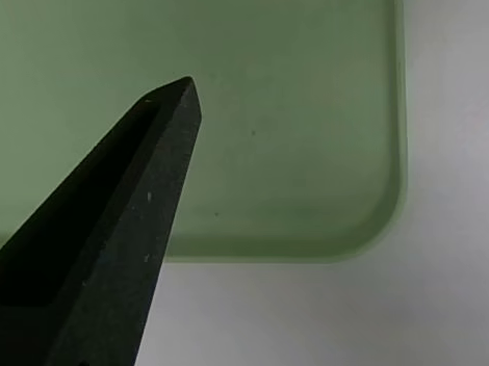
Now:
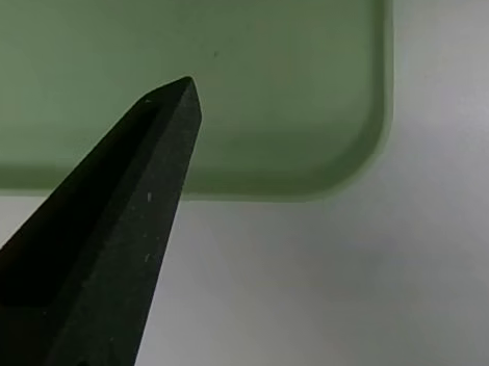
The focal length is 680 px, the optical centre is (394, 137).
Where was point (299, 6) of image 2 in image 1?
[323, 90]
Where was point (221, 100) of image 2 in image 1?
[255, 173]
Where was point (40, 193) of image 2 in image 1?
hidden
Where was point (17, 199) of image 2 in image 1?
hidden
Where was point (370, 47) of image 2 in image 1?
[386, 124]
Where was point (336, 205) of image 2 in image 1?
[359, 265]
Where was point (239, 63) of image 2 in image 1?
[271, 141]
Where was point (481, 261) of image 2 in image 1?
out of view
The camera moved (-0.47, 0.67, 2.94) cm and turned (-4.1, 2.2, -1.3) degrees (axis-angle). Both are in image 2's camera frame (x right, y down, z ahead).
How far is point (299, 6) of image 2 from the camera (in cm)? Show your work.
Match in image 1: (323, 90)
Lens distortion: small
With the camera's turn undone = (323, 90) rotated by (4.1, -2.2, 1.3) degrees = (297, 39)
Disparity in y = 39 - 6 = 33 px
Pixels from centre = 39 - 137 = -98 px
Depth = (focal length · move down - pixels from centre · move ahead) / disparity = (680 · 0.67 - (-98) · 2.94) / 33 = (455.6 - (-288.12)) / 33 = 743.72 / 33 = 22.5 cm
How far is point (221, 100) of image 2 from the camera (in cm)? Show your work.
Match in image 1: (255, 173)
Lens distortion: small
With the camera's turn undone = (255, 173) rotated by (4.1, -2.2, 1.3) degrees = (227, 121)
Disparity in y = 121 - 100 = 21 px
Pixels from centre = 121 - 137 = -16 px
Depth = (focal length · move down - pixels from centre · move ahead) / disparity = (680 · 0.67 - (-16) · 2.94) / 21 = (455.6 - (-47.04)) / 21 = 502.64 / 21 = 23.9 cm
